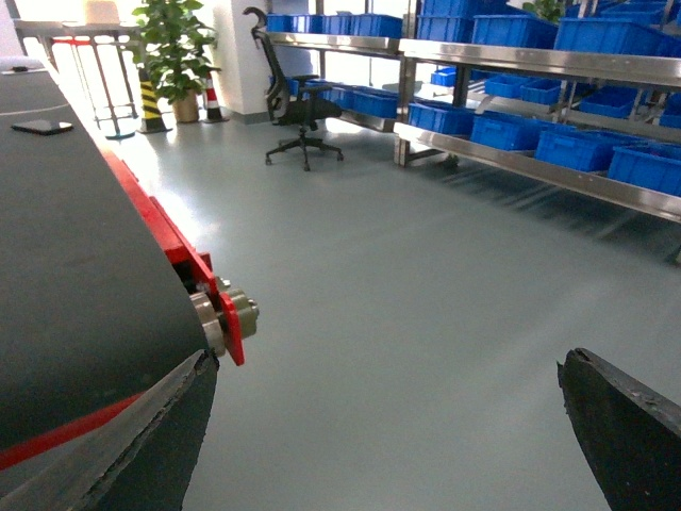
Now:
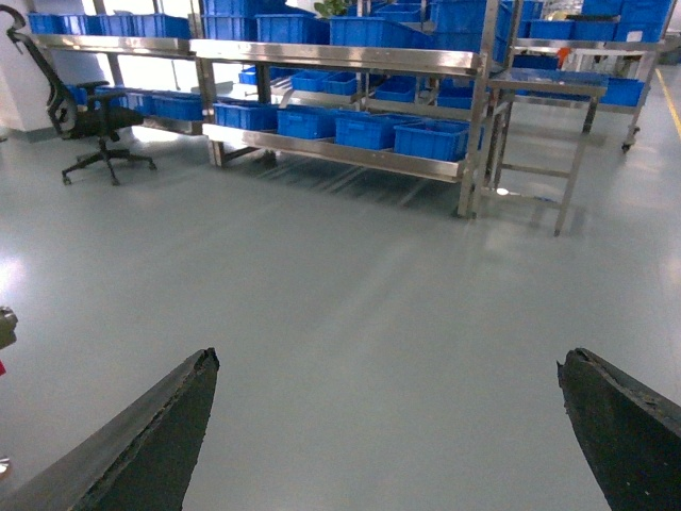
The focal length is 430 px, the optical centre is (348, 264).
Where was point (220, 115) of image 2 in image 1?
[414, 115]
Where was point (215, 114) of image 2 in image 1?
[409, 113]
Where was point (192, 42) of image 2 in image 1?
[401, 41]
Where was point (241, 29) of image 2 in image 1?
[455, 29]
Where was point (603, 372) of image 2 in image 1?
on the gripper
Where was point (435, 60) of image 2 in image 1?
out of view
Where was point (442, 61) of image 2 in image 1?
out of view
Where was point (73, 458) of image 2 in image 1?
on the gripper
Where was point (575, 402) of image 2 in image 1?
on the gripper
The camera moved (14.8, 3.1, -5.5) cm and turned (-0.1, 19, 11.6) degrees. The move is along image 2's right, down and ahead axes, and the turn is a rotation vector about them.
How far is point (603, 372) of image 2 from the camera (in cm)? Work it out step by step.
In image 1: it moves with the camera, so can't triangulate
Depth ≈ 8.9 cm
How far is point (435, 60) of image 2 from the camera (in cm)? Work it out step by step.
In image 1: out of view, so can't triangulate
Depth ≈ 206.3 cm
